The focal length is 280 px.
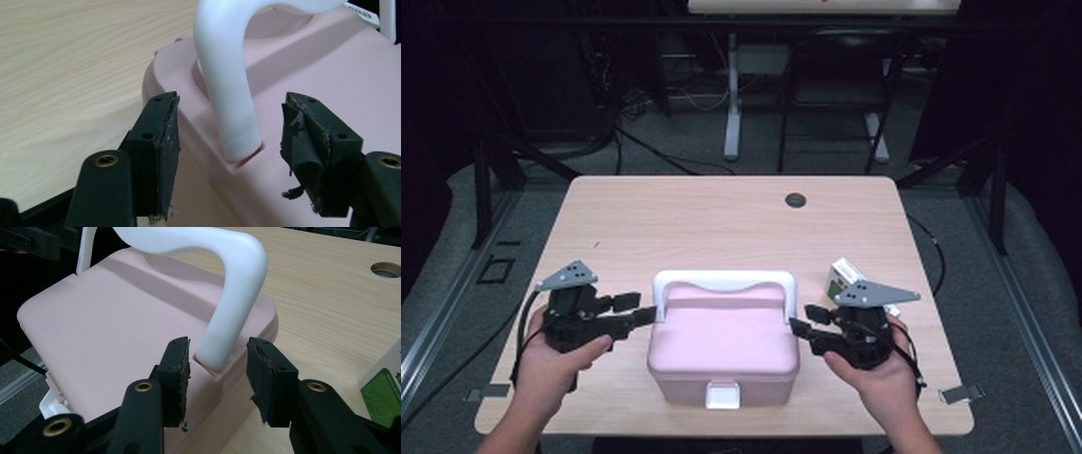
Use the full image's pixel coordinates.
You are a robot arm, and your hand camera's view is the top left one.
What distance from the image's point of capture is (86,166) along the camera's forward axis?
68 millimetres

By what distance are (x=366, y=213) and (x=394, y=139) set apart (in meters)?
0.14

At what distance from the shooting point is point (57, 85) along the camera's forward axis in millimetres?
297

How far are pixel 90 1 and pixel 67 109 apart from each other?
7.21 inches

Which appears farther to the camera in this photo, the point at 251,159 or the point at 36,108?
the point at 36,108

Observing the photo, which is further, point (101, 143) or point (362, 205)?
point (101, 143)

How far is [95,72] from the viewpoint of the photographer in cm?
31.9

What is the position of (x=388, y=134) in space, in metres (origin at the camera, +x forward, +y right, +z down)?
(0.179, 0.124, 0.013)

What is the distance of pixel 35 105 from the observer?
27.8 centimetres

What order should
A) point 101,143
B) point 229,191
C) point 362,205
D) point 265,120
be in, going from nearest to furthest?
point 362,205 < point 229,191 < point 265,120 < point 101,143

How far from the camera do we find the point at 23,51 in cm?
30.9

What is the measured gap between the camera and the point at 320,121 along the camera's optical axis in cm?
8.2

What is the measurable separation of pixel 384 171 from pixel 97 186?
0.07 m

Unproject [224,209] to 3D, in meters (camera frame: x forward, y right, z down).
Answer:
(0.146, 0.012, 0.050)

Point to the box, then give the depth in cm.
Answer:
(346,95), 19.0 cm

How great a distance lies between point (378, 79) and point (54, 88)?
30.2 cm

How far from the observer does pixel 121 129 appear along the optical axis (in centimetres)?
28.7

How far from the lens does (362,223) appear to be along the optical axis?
70mm
